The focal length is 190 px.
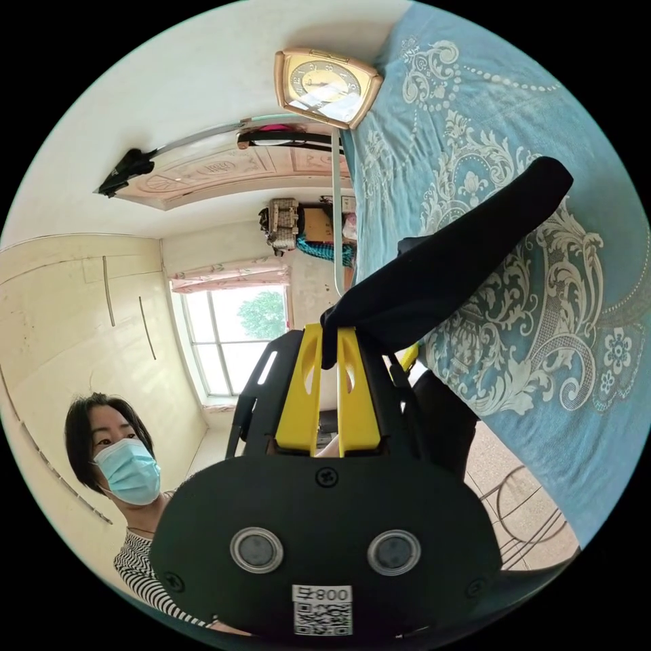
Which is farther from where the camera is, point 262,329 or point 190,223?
point 262,329

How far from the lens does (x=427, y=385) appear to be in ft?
1.104

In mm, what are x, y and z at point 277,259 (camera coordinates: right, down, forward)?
(-748, -1074, 2629)

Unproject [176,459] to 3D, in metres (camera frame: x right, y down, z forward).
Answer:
(-2.734, 2.277, 2.301)

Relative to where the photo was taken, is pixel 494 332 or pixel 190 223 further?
pixel 190 223

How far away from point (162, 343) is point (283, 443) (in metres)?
3.863

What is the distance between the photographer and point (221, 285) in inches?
106.25

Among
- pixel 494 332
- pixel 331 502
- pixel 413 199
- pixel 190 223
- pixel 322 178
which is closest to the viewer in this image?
pixel 331 502

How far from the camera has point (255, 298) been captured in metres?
3.045

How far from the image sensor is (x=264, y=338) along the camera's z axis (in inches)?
131.32

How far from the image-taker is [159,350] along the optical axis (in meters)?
2.523

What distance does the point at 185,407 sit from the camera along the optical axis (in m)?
3.008

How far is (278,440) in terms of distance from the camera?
60 millimetres

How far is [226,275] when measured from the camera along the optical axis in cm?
264.6

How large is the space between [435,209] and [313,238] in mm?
1993

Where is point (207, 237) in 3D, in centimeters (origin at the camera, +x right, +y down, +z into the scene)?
(-189.7, -149.1, 241.2)

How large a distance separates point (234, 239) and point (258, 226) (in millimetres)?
411

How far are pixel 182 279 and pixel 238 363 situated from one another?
188.4 cm

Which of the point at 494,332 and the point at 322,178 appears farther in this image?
the point at 322,178

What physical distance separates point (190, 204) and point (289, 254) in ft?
5.089

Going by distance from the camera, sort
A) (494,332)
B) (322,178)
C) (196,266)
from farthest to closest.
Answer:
(196,266), (322,178), (494,332)

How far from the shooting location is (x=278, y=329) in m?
3.289

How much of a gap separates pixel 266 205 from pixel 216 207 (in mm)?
584
